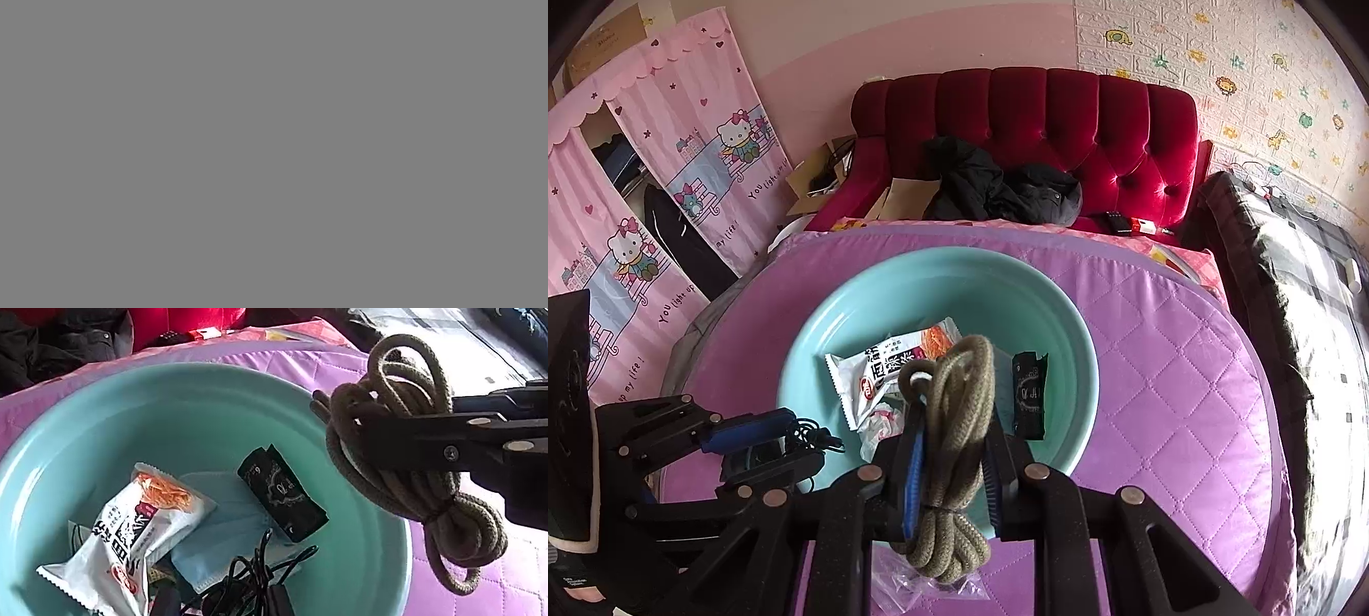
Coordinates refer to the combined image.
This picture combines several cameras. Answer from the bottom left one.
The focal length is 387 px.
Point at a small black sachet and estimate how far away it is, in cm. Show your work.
Position in the image: (282, 492)
Edge pixels: (249, 453), (312, 534)
Span in the image = √((312 − 249)² + (534 − 453)²) = 103 px
Actual span ≈ 7.9 cm
Distance from the camera = focal length × actual span ÷ span in the image = 387 × 7.9 ÷ 103 = 29.7 cm
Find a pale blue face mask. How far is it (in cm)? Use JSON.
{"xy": [225, 530], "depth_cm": 29.0}
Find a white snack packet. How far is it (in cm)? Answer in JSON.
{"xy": [131, 542], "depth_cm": 24.4}
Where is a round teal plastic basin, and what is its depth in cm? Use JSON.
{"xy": [24, 467], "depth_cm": 24.1}
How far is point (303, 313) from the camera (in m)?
1.137
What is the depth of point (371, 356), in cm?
13.0
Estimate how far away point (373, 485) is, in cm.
13.6
